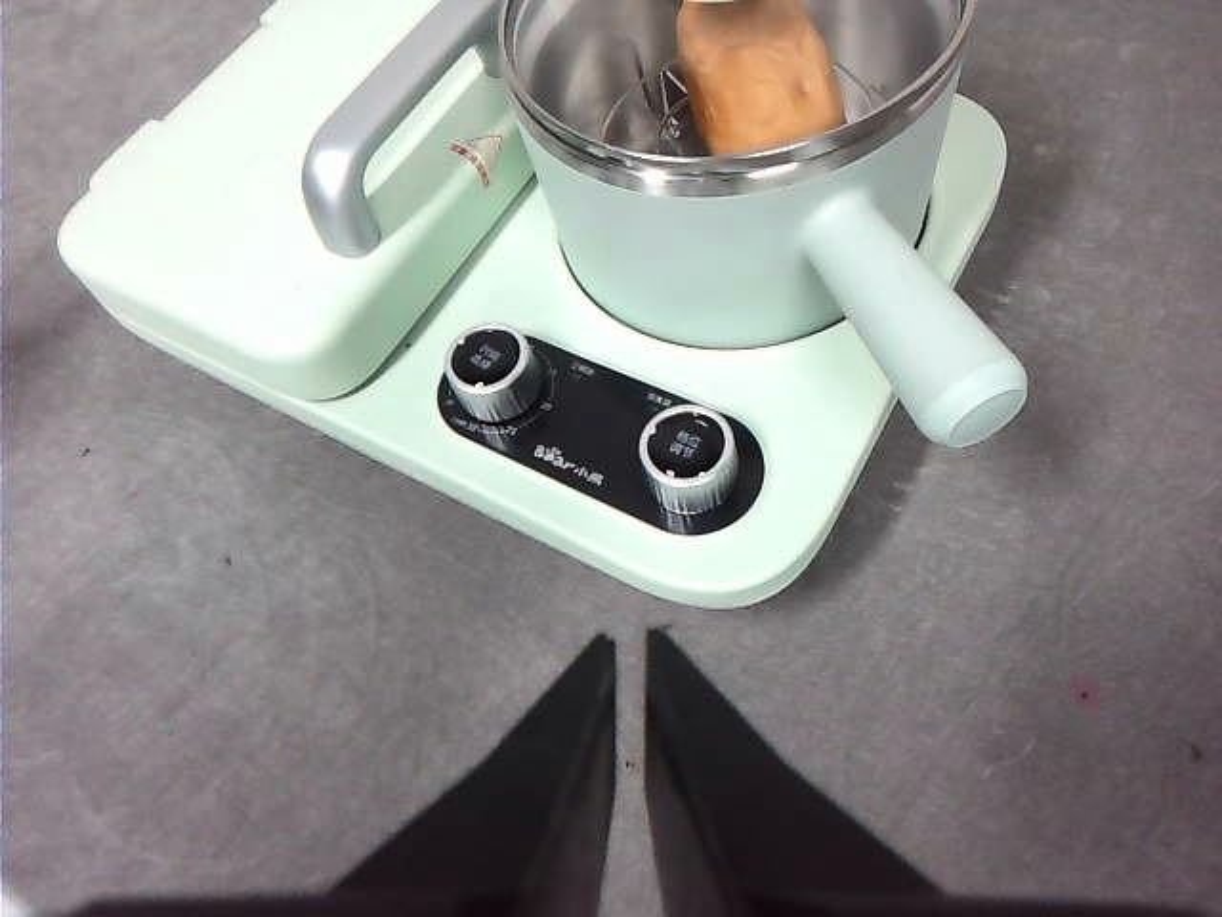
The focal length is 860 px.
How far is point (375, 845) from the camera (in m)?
0.311
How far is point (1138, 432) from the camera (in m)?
0.340
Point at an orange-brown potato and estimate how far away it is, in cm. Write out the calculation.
Position in the image: (753, 56)
Edge pixels: (688, 84), (825, 49)
Span in pixels = sqrt((825 - 688)**2 + (84 - 49)**2) = 141 px
True span ~ 4.7 cm
Distance = focal length * true span / span in pixels = 860 * 4.7 / 141 = 28.7 cm
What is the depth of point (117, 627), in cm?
37.0
